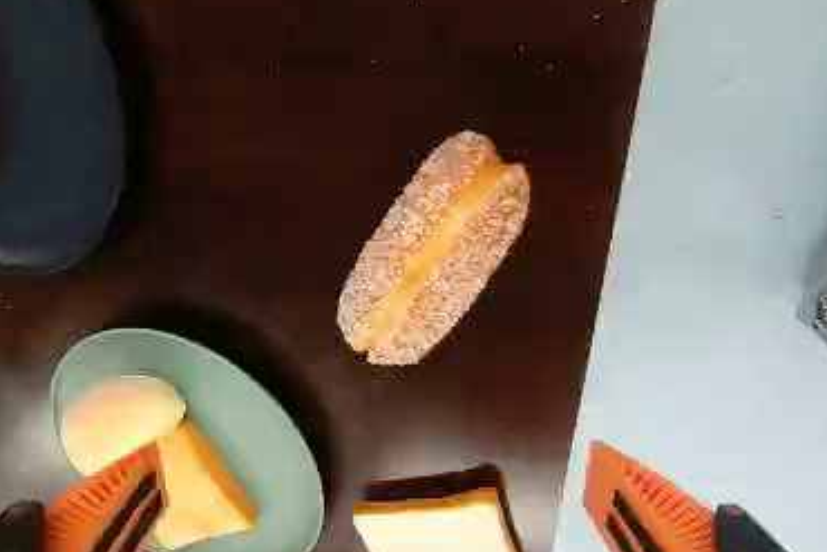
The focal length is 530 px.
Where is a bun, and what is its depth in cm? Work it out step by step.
Position in the image: (450, 229)
Opposite edges: (363, 351), (499, 160)
Size in pixels = √((499 − 363)² + (351 − 160)²) = 234 px
True size ≈ 11.9 cm
Depth = focal length × true size ÷ size in pixels = 530 × 11.9 ÷ 234 = 27.0 cm
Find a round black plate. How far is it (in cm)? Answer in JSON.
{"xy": [32, 211], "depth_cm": 37.4}
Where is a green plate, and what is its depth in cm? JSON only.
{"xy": [242, 419], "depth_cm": 40.7}
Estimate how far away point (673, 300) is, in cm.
92.8
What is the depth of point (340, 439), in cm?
39.6
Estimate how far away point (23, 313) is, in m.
0.435
